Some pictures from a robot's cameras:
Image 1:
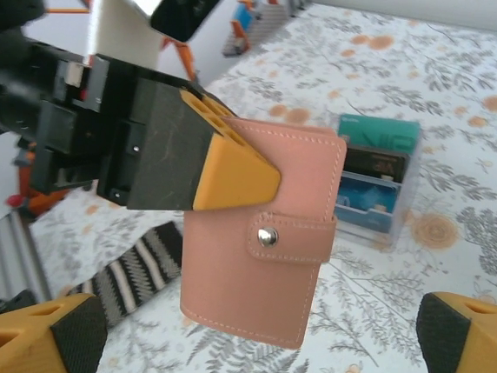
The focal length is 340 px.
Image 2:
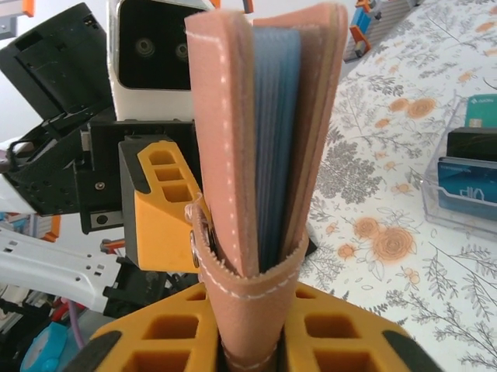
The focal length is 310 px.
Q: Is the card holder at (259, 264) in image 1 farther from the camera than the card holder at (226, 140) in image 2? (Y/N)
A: Y
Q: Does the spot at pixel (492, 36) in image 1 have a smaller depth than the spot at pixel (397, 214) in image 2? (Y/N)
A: N
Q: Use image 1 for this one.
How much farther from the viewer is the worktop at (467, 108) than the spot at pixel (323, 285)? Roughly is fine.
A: around 0.07m
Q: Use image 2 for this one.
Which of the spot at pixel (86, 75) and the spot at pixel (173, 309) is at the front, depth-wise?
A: the spot at pixel (173, 309)
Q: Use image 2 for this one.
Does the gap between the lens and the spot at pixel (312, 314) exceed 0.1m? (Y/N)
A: N
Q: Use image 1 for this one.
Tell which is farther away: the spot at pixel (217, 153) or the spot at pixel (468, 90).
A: the spot at pixel (468, 90)
